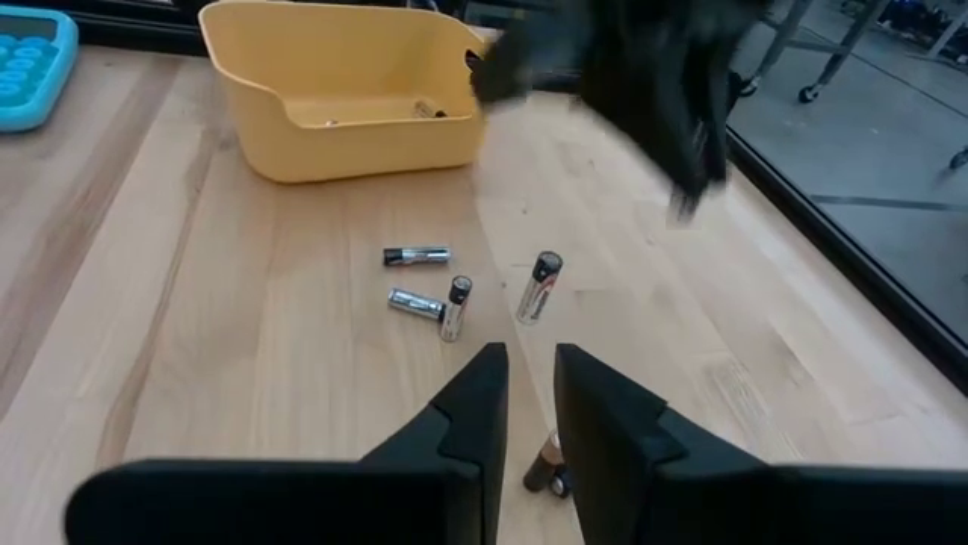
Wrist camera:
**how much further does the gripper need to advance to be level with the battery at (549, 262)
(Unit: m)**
0.150

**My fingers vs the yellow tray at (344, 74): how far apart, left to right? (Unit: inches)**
left: 5.3

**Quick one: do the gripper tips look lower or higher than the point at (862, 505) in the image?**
higher

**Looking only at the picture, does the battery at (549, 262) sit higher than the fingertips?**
yes

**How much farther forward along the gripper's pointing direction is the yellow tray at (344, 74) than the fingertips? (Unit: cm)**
35.3

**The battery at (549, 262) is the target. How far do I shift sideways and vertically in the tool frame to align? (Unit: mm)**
right: 23, down: 29

